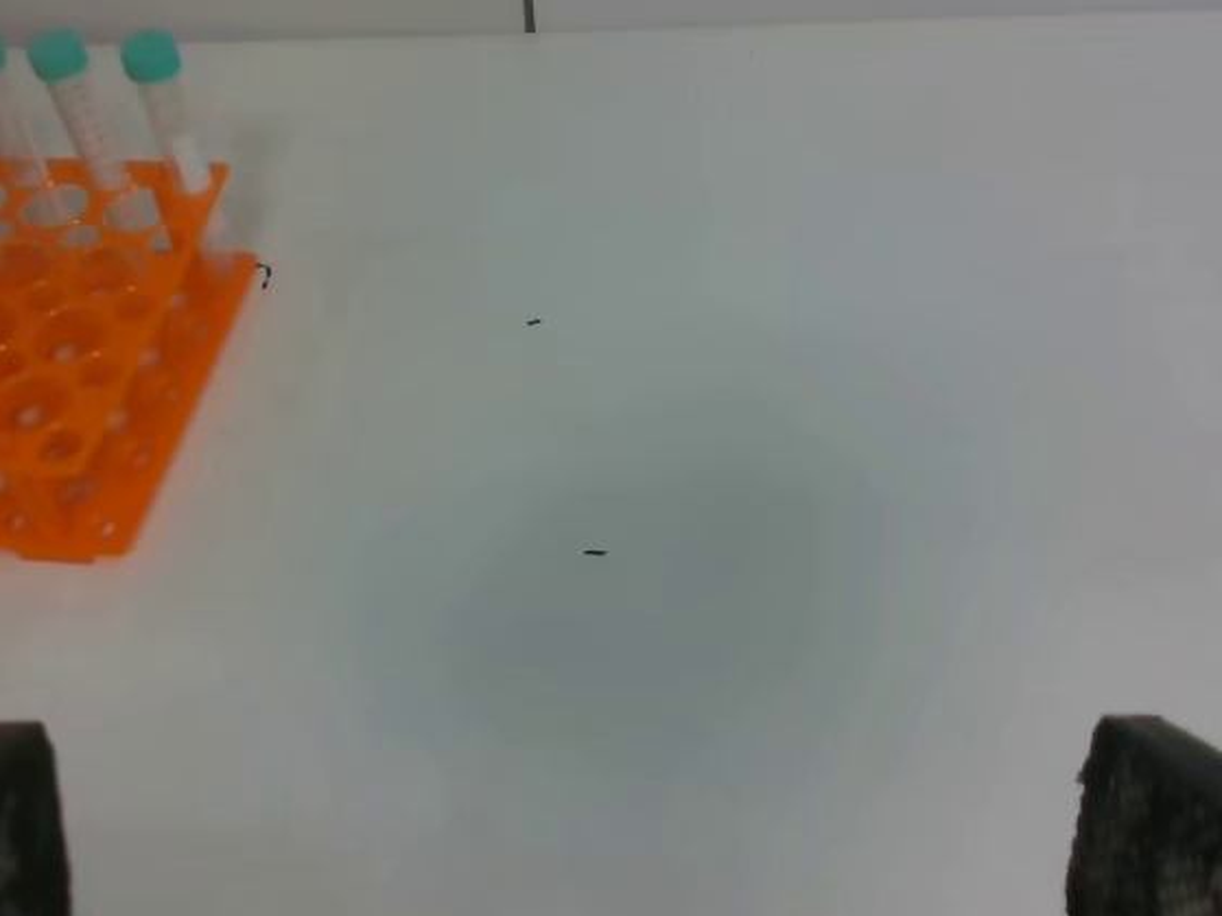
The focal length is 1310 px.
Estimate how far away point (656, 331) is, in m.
0.547
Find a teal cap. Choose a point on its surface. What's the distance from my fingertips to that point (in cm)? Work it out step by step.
Where the fingertips would meet: pixel (568, 817), depth ≈ 12.0 cm
Teal cap: pixel (151, 55), depth ≈ 51.4 cm
Forward = object depth − fingertip depth = 51.4 − 12.0 = 39.4 cm
Right of the fingertips ≈ -14.6 cm
Down from the fingertips ≈ -19.5 cm
Distance = √(forward² + right² + down²) = √(39.4² + (-14.6)² + (-19.5)²) = 46.3 cm
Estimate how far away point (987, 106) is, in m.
0.629
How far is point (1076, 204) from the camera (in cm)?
57.4
